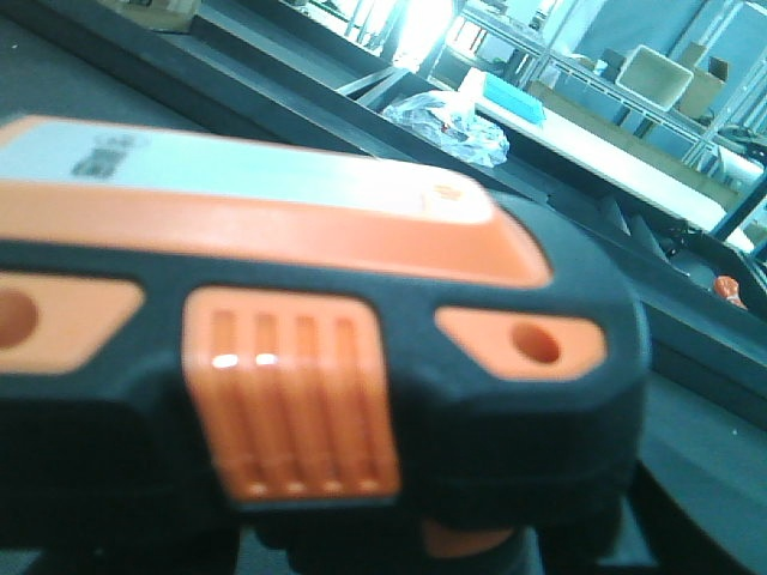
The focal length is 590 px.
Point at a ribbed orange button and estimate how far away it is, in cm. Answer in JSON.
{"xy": [294, 397], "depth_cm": 6.0}
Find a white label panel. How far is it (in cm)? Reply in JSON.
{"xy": [241, 180], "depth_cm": 8.1}
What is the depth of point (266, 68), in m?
0.981
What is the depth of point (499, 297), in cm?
6.8
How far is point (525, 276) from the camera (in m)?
0.072
